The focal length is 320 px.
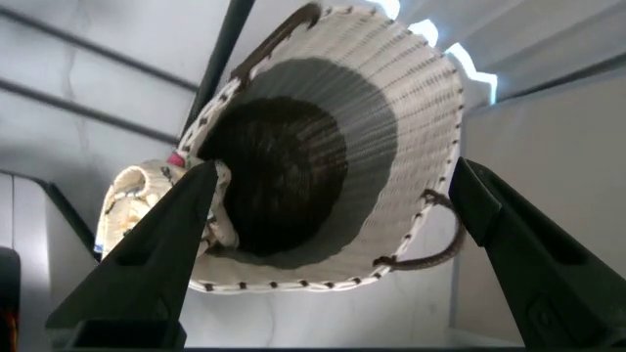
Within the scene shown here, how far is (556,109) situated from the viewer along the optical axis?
0.975 metres

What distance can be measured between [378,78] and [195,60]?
46.0cm

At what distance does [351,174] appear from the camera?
0.723 metres

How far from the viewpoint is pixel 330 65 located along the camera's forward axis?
58.1 cm

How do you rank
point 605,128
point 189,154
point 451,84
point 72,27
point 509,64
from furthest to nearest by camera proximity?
point 509,64
point 605,128
point 72,27
point 451,84
point 189,154

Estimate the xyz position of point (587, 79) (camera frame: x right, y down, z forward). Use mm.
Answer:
(821, -284, 932)

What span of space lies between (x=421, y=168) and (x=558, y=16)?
83.1 cm

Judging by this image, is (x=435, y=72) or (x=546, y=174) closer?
(x=435, y=72)

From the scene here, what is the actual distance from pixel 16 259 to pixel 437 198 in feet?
1.842

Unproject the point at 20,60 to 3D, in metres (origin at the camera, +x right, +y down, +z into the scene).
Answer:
(-0.580, -0.229, 0.625)

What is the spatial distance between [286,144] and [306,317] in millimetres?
451

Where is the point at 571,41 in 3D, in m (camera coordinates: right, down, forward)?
(0.830, -0.426, 1.000)

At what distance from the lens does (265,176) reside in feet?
2.662

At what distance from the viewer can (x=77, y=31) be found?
67.6 cm

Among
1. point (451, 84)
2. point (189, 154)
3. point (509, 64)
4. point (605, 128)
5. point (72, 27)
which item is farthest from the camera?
point (509, 64)

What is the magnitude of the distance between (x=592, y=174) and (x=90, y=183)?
1.226 m

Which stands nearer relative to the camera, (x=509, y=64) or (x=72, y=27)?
(x=72, y=27)

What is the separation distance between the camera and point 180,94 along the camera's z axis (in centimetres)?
75.4

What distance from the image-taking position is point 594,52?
996 millimetres

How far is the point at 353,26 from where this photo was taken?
466mm

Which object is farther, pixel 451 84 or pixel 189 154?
pixel 451 84

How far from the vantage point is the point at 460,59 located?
3.935ft

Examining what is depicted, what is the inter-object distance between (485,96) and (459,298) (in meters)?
0.798
